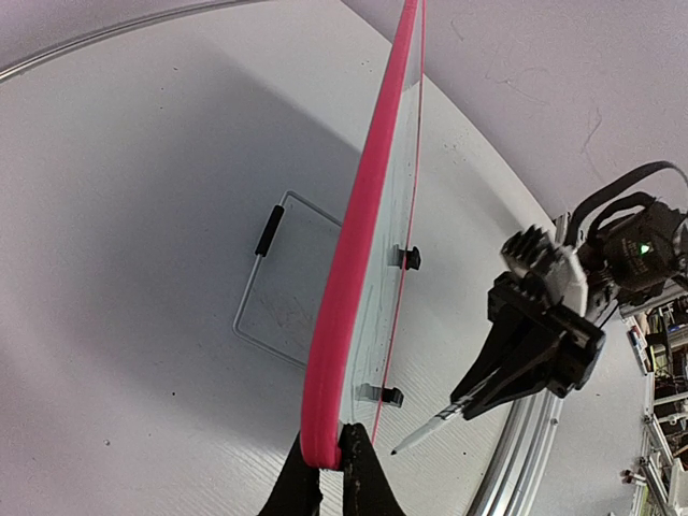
- Of the two, the surface at [274, 13] and the surface at [617, 273], which one is farther back?
- The surface at [274, 13].
- Tell me how far into the scene the surface at [385, 412] sits, measured from the camera. Give it in mm.
- I'd estimate 329 millimetres.
- I'm checking: the surface at [254, 41] further than 200 millimetres from the camera? Reply YES or NO.
- YES
- quick q: the surface at [244, 487] farther from cam than the surface at [574, 260]? Reply YES or NO.
- YES
- Tell me how far it is between the surface at [617, 273] and the surface at [274, 13]. Give it in mm.
- Looks like 605 millimetres.
